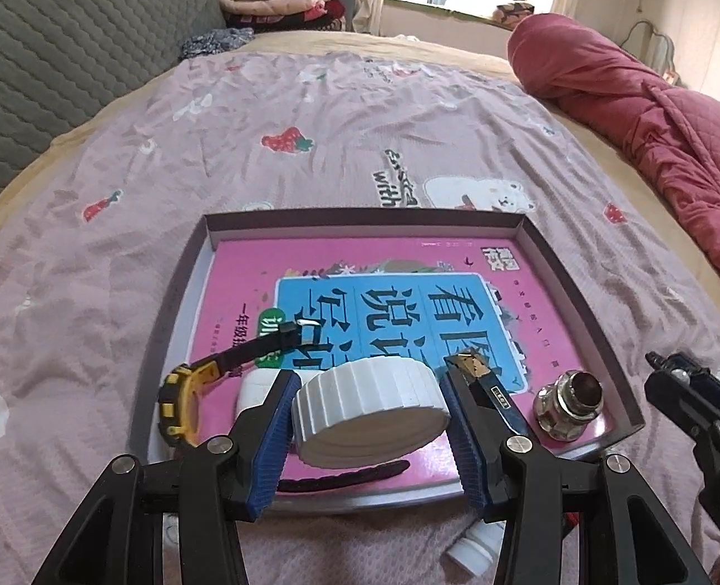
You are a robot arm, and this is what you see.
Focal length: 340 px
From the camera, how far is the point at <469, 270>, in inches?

11.2in

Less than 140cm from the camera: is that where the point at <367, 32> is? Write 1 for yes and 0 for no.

0

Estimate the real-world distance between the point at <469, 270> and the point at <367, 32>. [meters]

2.562m

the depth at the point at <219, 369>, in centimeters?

18.8cm

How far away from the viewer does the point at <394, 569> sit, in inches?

5.5in

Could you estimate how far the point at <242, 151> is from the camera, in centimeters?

40.3cm

